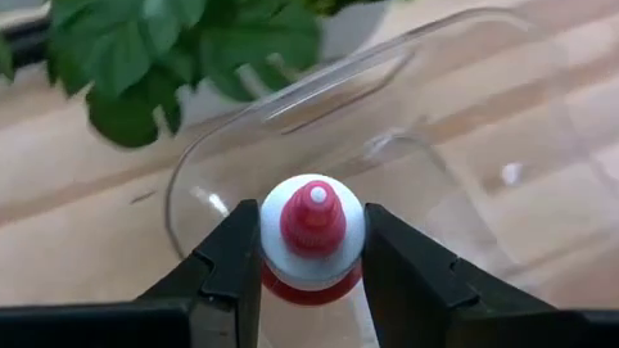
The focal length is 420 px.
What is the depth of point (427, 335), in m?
0.07
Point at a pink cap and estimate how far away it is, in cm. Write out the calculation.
Position in the image: (313, 222)
Edge pixels: (313, 181), (313, 257)
Size in the image = 257 - 181 = 76 px
Real size ~ 1.7 cm
Depth = focal length * real size / size in the image = 420 * 1.7 / 76 = 9.4 cm
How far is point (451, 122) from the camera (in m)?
0.28
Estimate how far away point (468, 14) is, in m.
0.30
